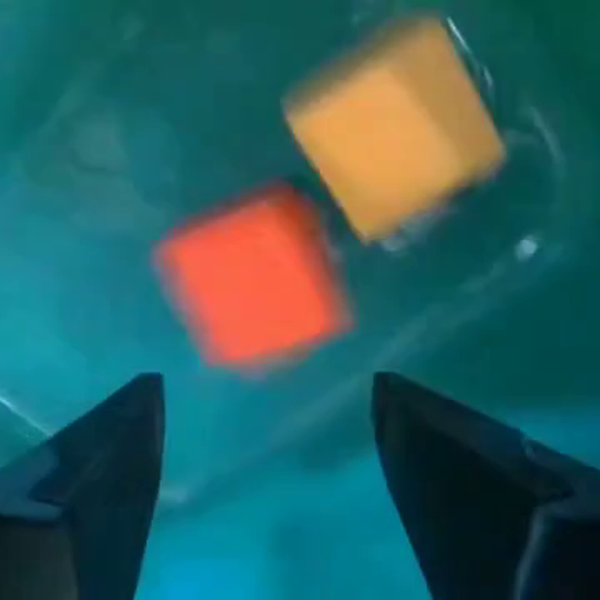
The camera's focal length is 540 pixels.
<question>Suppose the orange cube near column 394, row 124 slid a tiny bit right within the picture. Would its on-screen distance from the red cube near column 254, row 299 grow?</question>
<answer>yes</answer>
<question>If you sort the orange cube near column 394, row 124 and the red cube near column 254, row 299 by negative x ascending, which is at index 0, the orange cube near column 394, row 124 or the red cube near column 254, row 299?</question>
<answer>the orange cube</answer>
